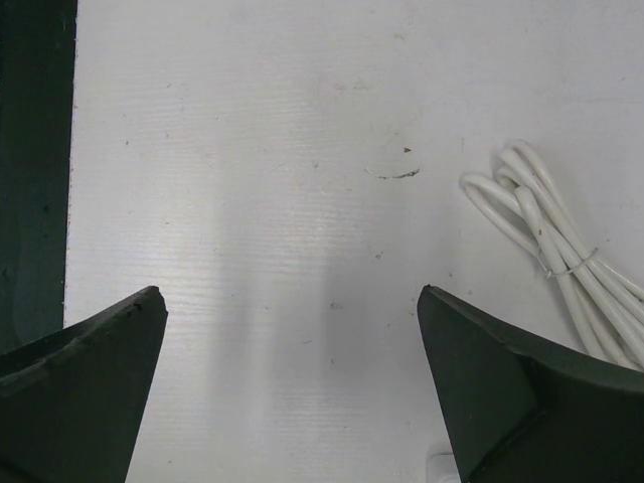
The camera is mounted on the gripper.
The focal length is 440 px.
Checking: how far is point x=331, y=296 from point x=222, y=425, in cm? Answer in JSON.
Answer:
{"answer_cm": 11.1}
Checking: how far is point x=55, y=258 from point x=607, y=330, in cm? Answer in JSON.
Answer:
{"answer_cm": 35.5}
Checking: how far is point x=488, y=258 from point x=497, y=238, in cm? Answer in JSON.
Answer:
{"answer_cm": 1.4}
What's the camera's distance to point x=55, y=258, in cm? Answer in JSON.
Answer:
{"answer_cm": 29.0}
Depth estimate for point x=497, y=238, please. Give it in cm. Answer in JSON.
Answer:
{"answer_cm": 28.6}
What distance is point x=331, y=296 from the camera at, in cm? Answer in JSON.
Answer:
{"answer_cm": 28.5}
